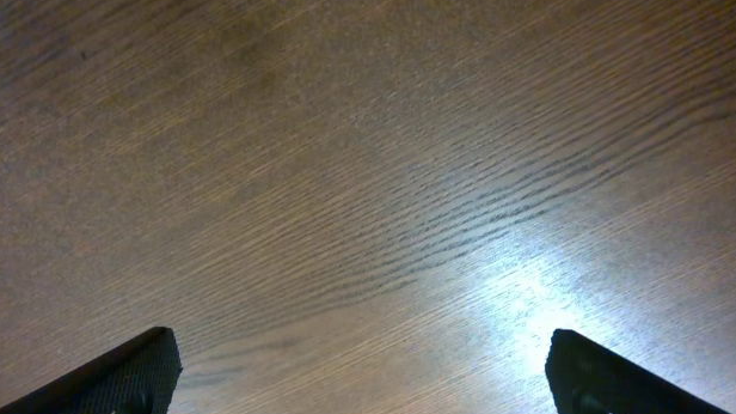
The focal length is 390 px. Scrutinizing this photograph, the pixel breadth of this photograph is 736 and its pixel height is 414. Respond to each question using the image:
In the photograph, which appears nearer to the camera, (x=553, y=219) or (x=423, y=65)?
(x=423, y=65)

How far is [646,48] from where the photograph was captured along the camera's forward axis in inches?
7.66

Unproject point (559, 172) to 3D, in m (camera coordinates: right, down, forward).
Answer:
(0.103, -0.018, 0.209)

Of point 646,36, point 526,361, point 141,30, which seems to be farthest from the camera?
point 526,361

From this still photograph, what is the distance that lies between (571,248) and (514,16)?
0.130 m

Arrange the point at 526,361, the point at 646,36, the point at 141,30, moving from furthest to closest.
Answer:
the point at 526,361, the point at 646,36, the point at 141,30

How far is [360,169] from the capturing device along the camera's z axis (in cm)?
19.7

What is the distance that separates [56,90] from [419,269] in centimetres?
19.8

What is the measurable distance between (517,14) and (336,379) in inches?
8.68

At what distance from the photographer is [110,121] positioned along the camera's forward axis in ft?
0.582

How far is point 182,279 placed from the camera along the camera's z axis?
0.671 feet

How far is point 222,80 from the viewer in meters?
0.178

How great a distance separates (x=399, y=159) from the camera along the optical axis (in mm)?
198

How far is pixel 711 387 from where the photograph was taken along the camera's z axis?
267 millimetres

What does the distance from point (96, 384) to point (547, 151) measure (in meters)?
0.207

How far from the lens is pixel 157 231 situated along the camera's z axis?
19.5 centimetres

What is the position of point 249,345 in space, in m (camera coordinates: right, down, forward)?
(-0.068, 0.079, 0.220)

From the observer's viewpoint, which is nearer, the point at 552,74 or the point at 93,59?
the point at 93,59

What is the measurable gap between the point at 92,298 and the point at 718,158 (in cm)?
34.9

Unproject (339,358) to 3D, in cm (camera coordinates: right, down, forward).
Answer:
(-1.7, 9.0, 22.9)

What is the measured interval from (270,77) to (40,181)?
12.3 cm

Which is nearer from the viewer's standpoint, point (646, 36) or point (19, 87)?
point (19, 87)

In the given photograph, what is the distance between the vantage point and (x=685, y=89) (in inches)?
7.99
